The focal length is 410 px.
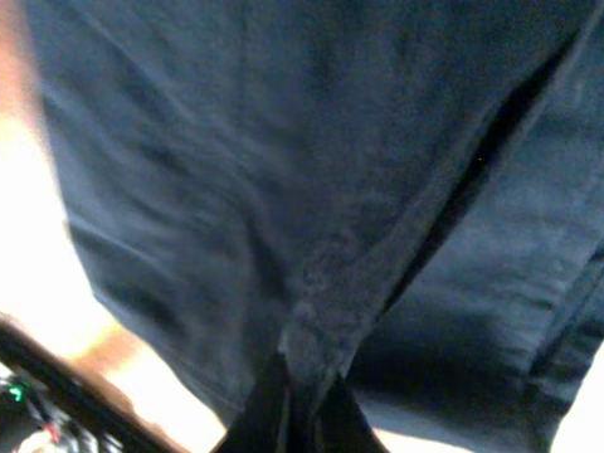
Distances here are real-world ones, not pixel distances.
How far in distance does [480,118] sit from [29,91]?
0.288 metres

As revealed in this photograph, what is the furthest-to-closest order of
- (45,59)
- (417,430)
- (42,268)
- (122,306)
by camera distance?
(42,268) → (122,306) → (45,59) → (417,430)

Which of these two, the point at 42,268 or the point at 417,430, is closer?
the point at 417,430

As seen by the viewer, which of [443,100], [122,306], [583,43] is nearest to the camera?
[583,43]

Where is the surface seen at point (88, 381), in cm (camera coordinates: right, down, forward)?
(-21.4, 15.6, 40.6)

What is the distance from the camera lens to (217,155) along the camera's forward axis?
223 mm

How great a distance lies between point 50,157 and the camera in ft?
0.944

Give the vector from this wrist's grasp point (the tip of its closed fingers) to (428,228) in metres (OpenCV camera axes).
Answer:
(0.056, -0.034, 0.083)

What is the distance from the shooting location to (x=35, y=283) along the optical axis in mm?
379

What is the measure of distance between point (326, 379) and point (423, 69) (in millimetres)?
134

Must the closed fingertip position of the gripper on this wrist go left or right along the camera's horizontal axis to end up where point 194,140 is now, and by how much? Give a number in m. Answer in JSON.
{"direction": "left", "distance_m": 0.059}

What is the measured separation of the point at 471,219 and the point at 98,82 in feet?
0.740

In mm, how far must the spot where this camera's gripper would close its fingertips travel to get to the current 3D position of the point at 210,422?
277

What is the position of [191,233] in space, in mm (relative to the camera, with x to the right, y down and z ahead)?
(-66, 4, 244)

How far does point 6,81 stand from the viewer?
28.5cm

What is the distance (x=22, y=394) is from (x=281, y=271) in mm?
354

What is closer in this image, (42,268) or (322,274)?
(322,274)

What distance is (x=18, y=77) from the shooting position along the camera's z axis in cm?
27.8

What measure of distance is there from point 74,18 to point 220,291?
18.2 centimetres

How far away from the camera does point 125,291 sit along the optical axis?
287 mm

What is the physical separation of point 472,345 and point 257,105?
153 millimetres

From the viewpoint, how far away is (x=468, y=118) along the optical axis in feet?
0.525

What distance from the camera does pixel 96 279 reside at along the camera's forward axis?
29.8 centimetres

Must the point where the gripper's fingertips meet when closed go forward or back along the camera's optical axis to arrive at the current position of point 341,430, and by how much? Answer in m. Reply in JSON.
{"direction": "back", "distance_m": 0.035}

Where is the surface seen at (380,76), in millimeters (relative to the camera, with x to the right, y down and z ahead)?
(34, -64, 173)

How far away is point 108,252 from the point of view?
0.281 m

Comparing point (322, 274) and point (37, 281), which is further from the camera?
point (37, 281)
